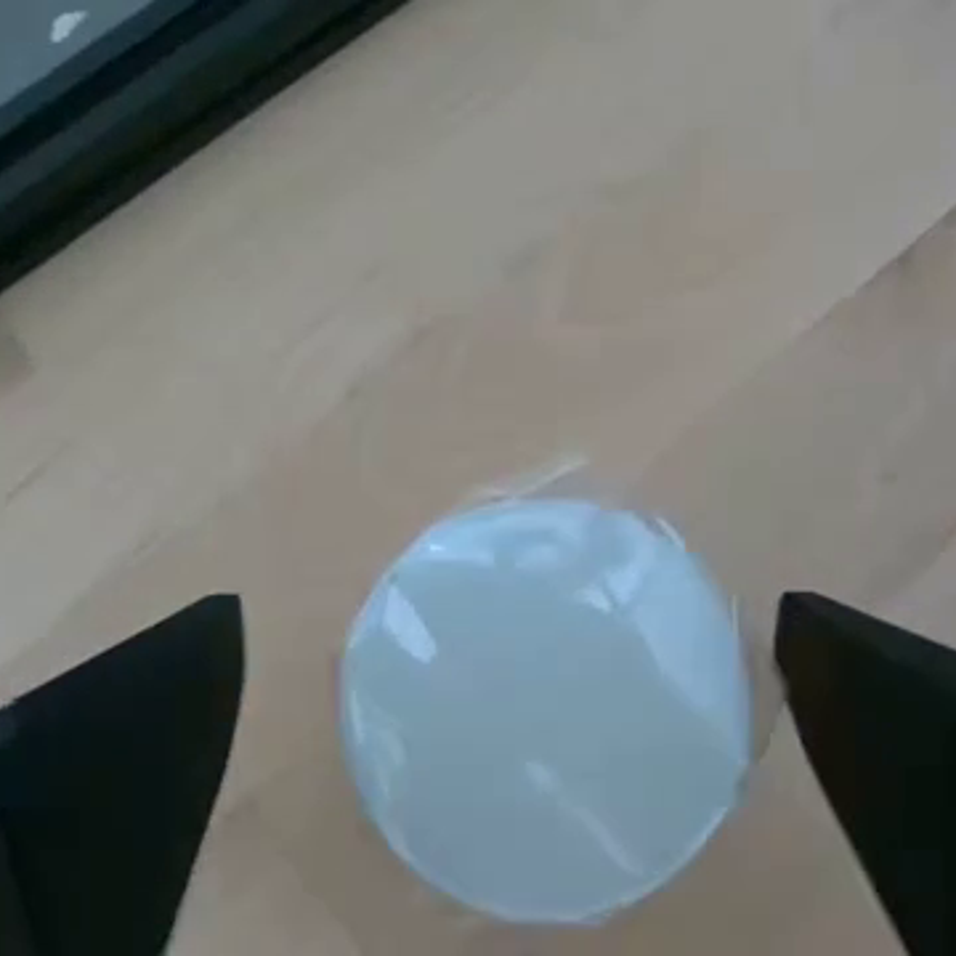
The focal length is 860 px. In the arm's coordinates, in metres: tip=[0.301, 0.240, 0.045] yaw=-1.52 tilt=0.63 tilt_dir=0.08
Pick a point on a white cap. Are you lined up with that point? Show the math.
White cap: at (543, 705)
Spot straight below the gripper: (516, 635)
Error right in the image ~ 0.002 m
Error up in the image ~ -0.009 m
Image right, in the arm's axes = (cos(yaw), sin(yaw)) = (cos(-1.52), sin(-1.52)) = (0.051, -0.999)
Image up, in the arm's axes = (-sin(yaw), cos(yaw)) = (0.999, 0.051)
Move = error right * image right + error up * image up = 0.002 * (0.051, -0.999) + (-0.009) * (0.999, 0.051) = (-0.009, -0.002) m
Goal = tip + move = (0.301, 0.240) + (-0.009, -0.002) = (0.292, 0.238) m
Distance to move = sqrt((-0.009)**2 + (-0.002)**2) = 0.009 m
Lined up (within 0.02 m)? 0.009 < 0.02, so yes
